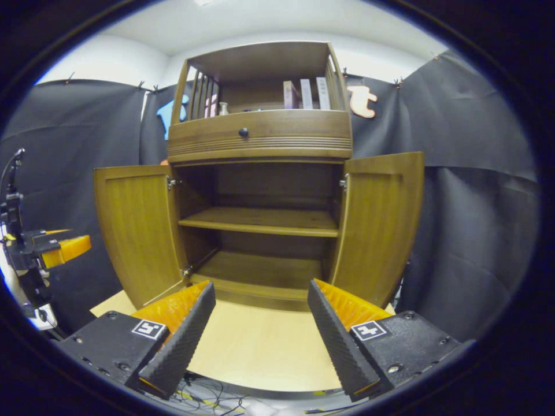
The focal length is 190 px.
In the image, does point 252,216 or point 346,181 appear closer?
point 346,181

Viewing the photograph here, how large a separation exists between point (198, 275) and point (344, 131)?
79.9 centimetres

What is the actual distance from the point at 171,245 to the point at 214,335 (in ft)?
1.299

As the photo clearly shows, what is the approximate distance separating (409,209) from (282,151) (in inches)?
13.89

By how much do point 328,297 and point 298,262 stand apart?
31.00 inches

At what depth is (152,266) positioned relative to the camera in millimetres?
478

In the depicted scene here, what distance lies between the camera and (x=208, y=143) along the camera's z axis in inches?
19.03

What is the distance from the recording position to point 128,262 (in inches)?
15.00

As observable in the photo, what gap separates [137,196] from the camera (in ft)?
1.375

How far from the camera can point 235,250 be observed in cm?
96.0

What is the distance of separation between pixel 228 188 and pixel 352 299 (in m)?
0.869

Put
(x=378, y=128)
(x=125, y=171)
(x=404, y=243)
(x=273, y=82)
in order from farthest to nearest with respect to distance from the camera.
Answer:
1. (x=378, y=128)
2. (x=273, y=82)
3. (x=125, y=171)
4. (x=404, y=243)

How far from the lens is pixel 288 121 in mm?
451

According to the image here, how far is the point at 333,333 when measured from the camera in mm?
79

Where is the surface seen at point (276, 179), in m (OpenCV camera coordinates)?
(-0.006, -0.152, 0.877)

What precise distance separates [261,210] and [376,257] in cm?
56.5

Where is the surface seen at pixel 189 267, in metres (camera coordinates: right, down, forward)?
(-0.362, 0.282, 0.669)

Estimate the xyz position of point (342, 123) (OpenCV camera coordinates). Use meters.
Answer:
(0.180, -0.259, 0.432)

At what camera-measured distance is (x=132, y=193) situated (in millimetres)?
402

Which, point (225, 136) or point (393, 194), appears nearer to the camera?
point (393, 194)

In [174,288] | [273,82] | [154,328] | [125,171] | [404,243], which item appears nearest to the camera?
[154,328]

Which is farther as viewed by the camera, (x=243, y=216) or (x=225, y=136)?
(x=243, y=216)

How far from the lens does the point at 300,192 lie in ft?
2.871
